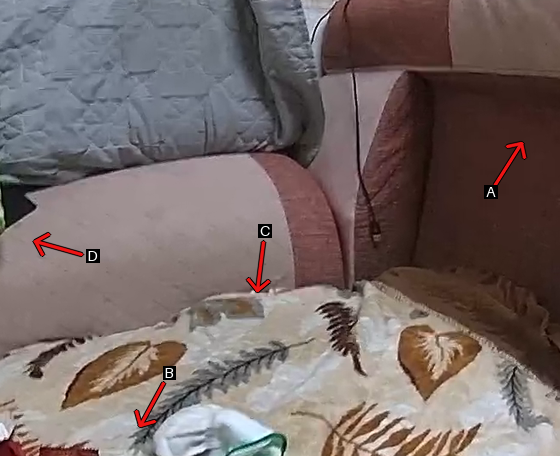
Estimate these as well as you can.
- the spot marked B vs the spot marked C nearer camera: The spot marked B
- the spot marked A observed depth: 683 mm
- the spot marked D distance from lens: 671 mm
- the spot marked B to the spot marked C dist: 358 mm
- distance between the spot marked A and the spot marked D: 688 mm
